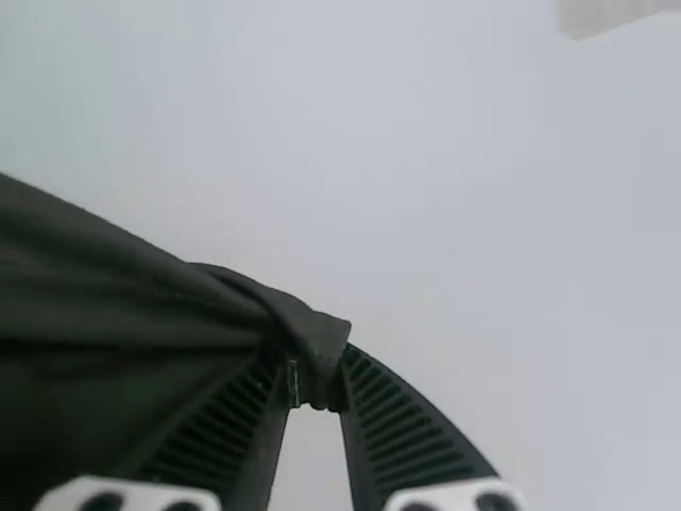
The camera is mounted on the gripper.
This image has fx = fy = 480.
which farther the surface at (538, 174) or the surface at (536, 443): the surface at (536, 443)
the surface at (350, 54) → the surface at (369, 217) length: 8.4 centimeters
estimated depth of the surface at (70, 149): 25.8 centimeters
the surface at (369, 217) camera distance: 26.5 centimeters
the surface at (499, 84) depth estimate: 24.8 centimeters
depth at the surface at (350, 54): 24.3 centimeters
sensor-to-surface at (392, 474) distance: 8.4 centimeters
